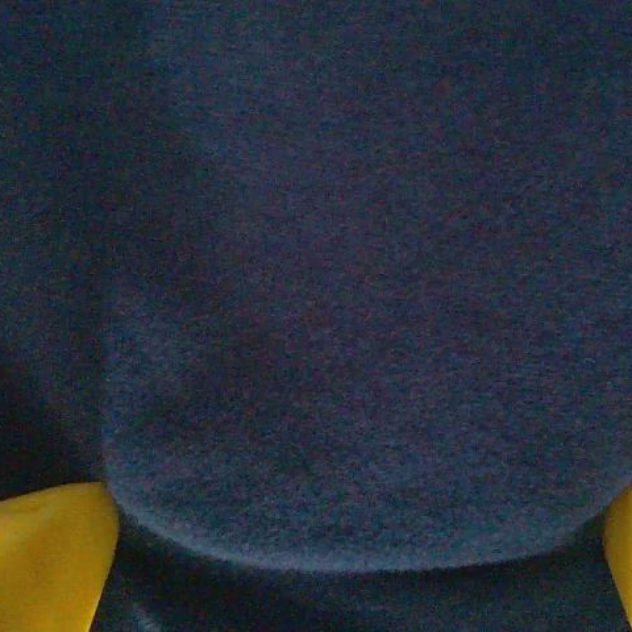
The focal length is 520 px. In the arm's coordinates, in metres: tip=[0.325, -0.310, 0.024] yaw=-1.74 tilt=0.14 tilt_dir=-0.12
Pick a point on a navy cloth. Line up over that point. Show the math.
Navy cloth: pixel (368, 286)
Spot straight below the gripper: (357, 511)
Offset right in the picture ≈ 0.002 m
Offset up in the picture ≈ 0.042 m
Picture right, in the arm's axes = (cos(yaw), sin(yaw)) = (cos(-1.74), sin(-1.74)) = (-0.168, -0.986)
Picture up, in the arm's axes = (-sin(yaw), cos(yaw)) = (0.986, -0.168)
Move = offset right × picture right + offset up × picture up = 0.002 × (-0.168, -0.986) + 0.042 × (0.986, -0.168) = (0.041, -0.009) m
New position = tip + move = (0.325, -0.310) + (0.041, -0.009) = (0.366, -0.319) m
Distance to move = √(0.041² + (-0.009)²) = 0.042 m
Lined up before the move (within 0.02 m)? 0.042 ≥ 0.02, so no
